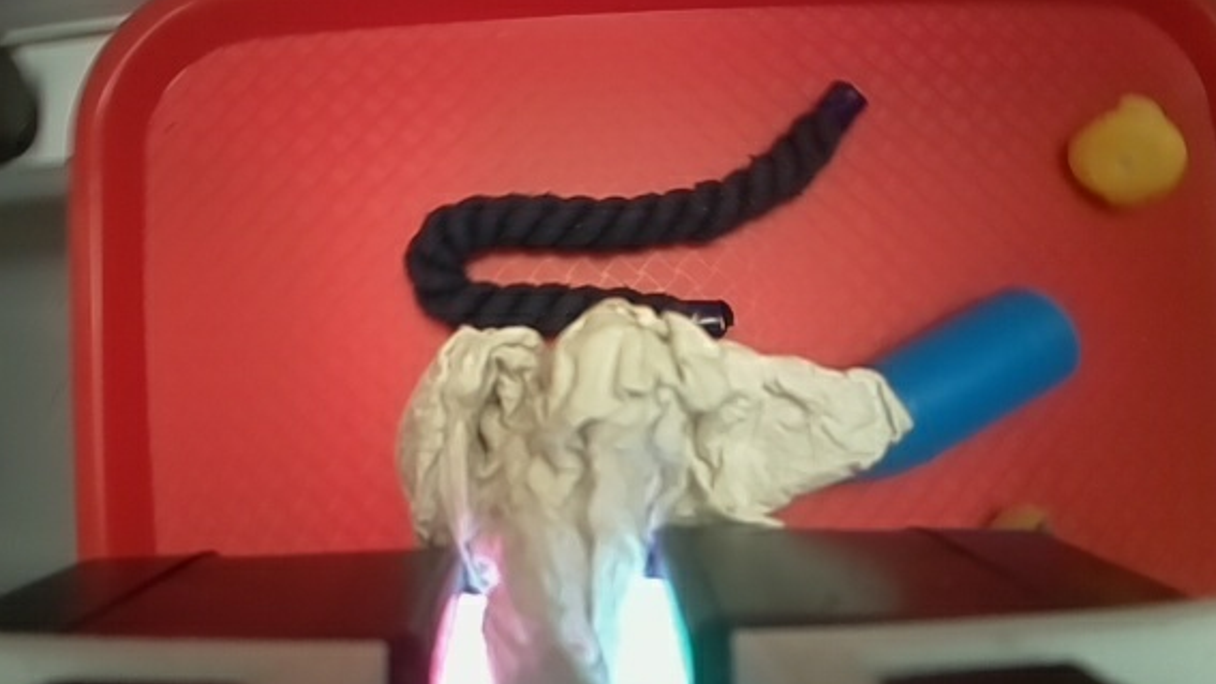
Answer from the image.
Taking depth into account, the tray near column 267, row 202 and the yellow toy near column 1126, row 151 are 11.6 inches apart.
Between the tray near column 267, row 202 and the bottle near column 974, row 376, the lens is nearest to the bottle.
Width-wise, the yellow toy near column 1126, row 151 comes in at 1.4 inches.
